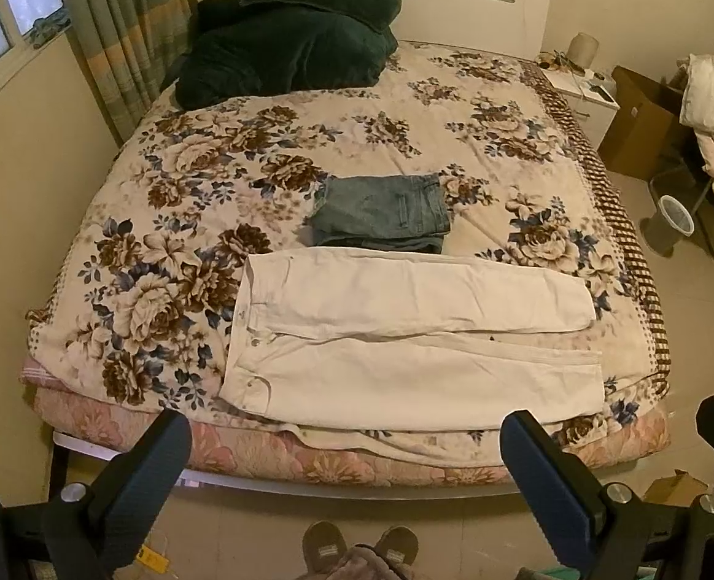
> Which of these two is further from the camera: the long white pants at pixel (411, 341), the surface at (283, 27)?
The surface at (283, 27).
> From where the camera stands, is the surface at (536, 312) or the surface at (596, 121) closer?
The surface at (536, 312) is closer.
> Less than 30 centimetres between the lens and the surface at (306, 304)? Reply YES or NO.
NO
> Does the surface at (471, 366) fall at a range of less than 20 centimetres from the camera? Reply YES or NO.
NO
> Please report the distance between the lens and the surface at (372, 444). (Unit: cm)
About 43 centimetres.
